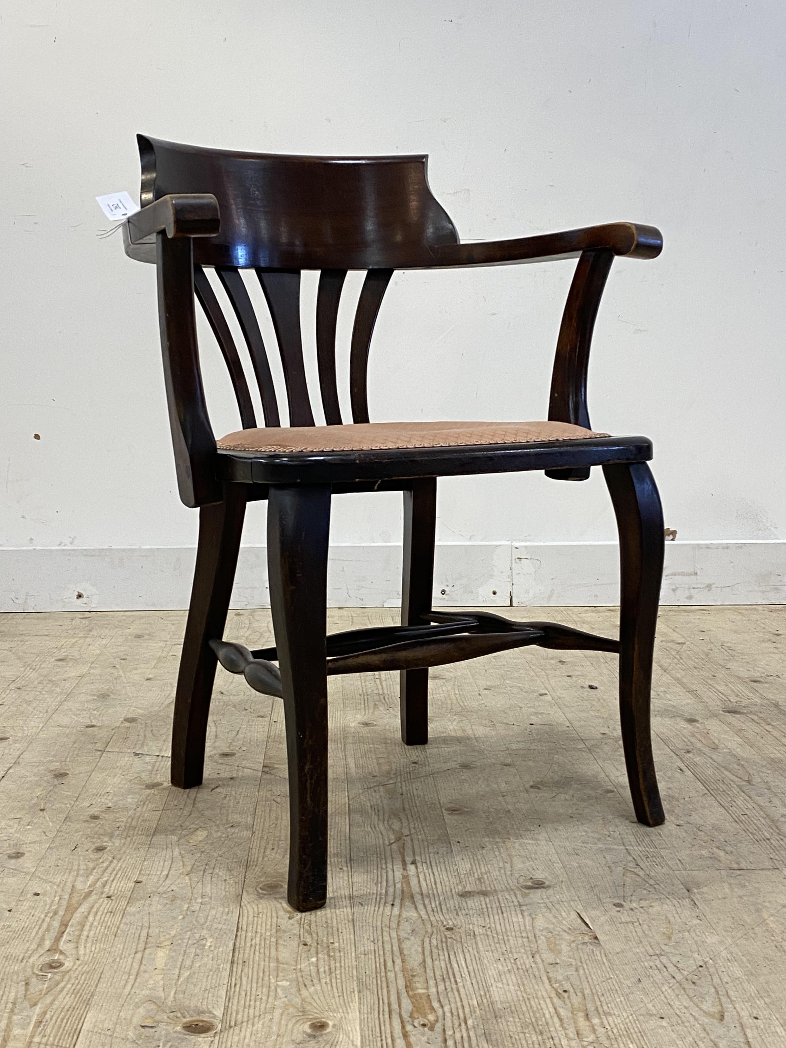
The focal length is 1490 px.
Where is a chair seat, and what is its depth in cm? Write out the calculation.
Position in the image: (415, 451)
Edge pixels: (220, 457), (651, 444)
Apparent size = sqrt((651 - 220)^2 + (457 - 444)^2) = 431 px
True size: about 48.1 cm
Distance from the camera = focal length * true size / apparent size = 1490 * 48.1 / 431 = 166.3 cm
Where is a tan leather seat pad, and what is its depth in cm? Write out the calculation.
Position in the image: (397, 435)
Edge pixels: (218, 441), (608, 435)
Apparent size = sqrt((608 - 218)^2 + (441 - 435)^2) = 390 px
True size: about 44.9 cm
Distance from the camera = focal length * true size / apparent size = 1490 * 44.9 / 390 = 171.5 cm
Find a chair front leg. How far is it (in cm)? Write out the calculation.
Position in the image: (302, 674)
Edge pixels: (296, 488), (311, 906)
Apparent size = sqrt((311 - 296)^2 + (906 - 488)^2) = 418 px
True size: about 45.7 cm
Distance from the camera = focal length * true size / apparent size = 1490 * 45.7 / 418 = 162.9 cm
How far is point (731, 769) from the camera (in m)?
2.046
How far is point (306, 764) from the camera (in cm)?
165.1
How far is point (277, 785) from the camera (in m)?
1.999
